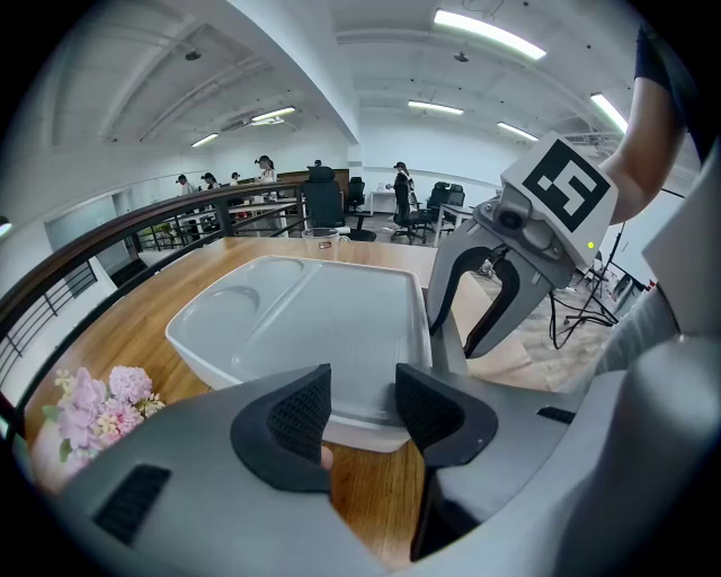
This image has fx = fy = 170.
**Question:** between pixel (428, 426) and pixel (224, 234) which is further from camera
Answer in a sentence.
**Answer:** Given pixel (428, 426) and pixel (224, 234), the farther one from the lens is pixel (224, 234).

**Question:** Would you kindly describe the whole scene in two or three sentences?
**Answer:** A pale tray with separate compartments sits on a table, with pink flowers to the left and a clear glass mug behind it. Grey grippers with black fingertips are in the foreground, and one carries a white block with a black and white marker. Beyond a railing, several people and black office chairs can be seen in a bright room with ceiling lights.

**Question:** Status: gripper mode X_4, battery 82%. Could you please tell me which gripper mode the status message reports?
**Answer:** Gripper mode X_4

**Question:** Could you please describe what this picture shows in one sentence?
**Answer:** A fisheye view shows grey grippers with black fingertips around a pale divided tray on a wooden table, with an office-like room in the background.

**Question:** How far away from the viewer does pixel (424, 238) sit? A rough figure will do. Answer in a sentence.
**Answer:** Pixel (424, 238) has a depth from the camera of 3197 millimetres.

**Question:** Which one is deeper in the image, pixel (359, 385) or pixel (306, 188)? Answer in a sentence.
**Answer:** Between pixel (306, 188) and pixel (359, 385), the one lying at greater depth is pixel (306, 188).

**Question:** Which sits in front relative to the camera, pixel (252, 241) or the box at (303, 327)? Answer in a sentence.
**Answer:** Between pixel (252, 241) and the box at (303, 327), the one more in the foreground is the box at (303, 327).

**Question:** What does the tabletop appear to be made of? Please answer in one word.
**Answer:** Wood

